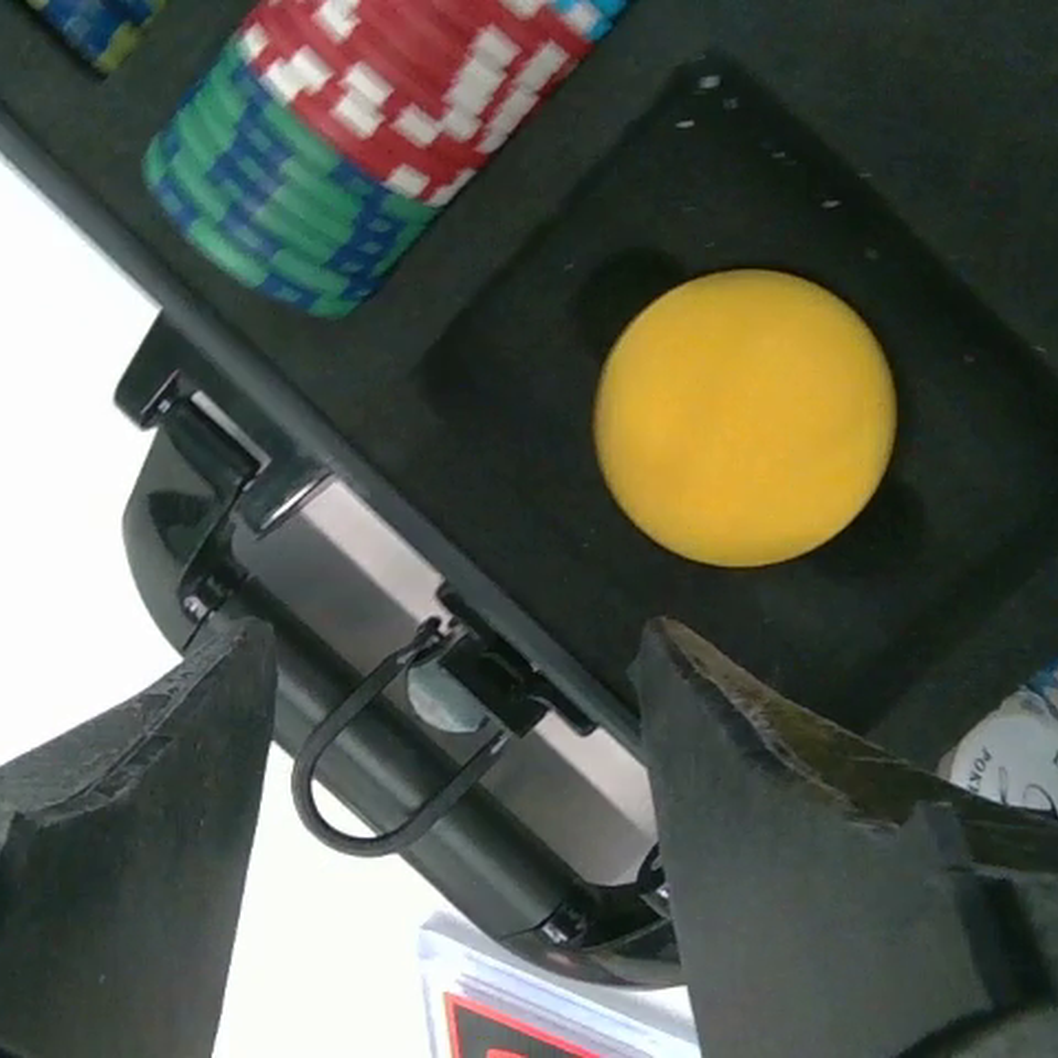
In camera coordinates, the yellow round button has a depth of 15.4 cm.
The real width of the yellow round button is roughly 4.9 cm.
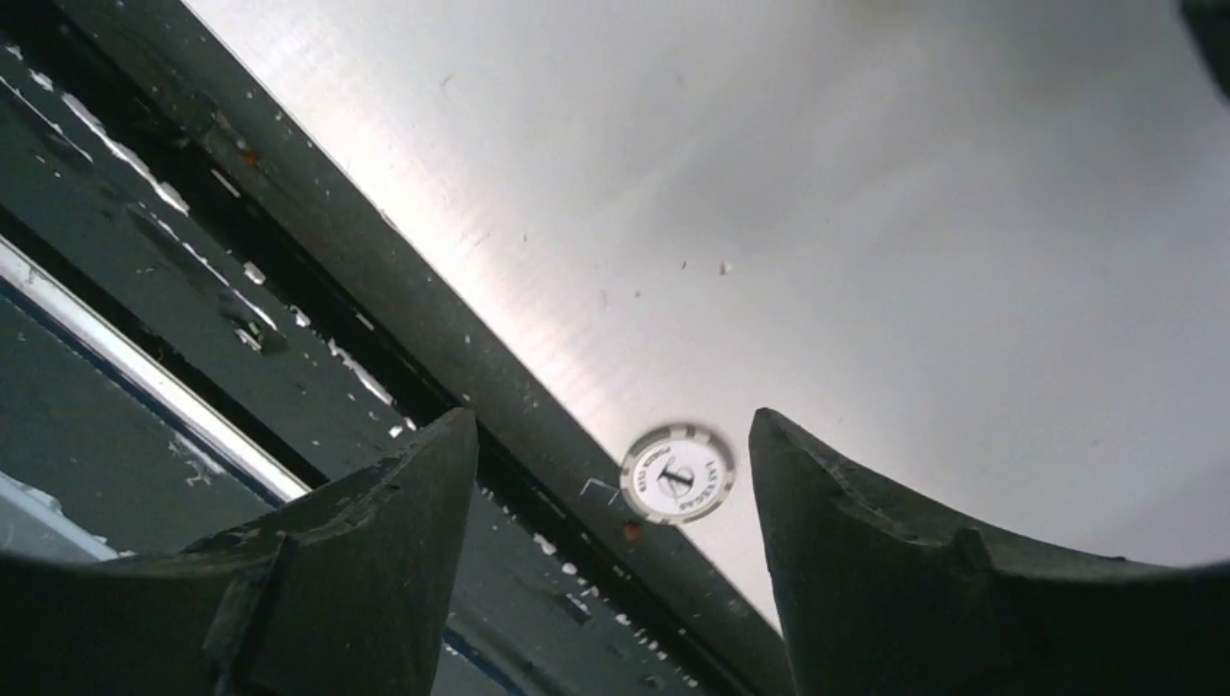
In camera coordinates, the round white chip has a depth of 22.3 cm.
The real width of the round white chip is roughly 4.1 cm.
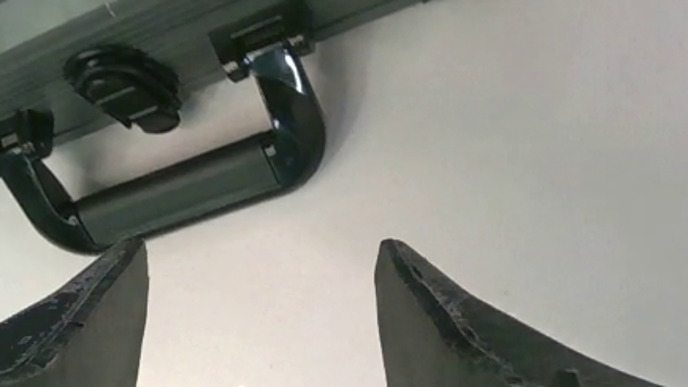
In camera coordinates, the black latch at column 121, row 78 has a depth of 24.7 cm.
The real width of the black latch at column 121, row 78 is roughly 2.7 cm.
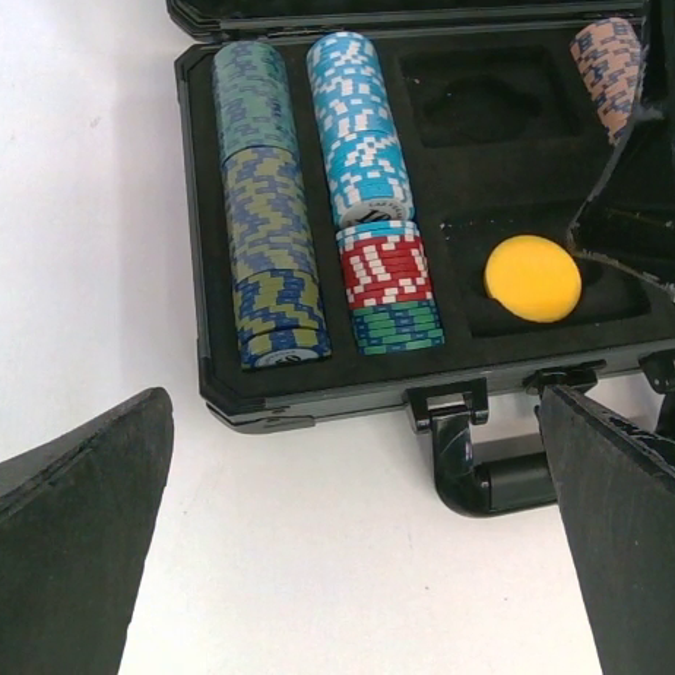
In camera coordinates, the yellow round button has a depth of 31.6 cm.
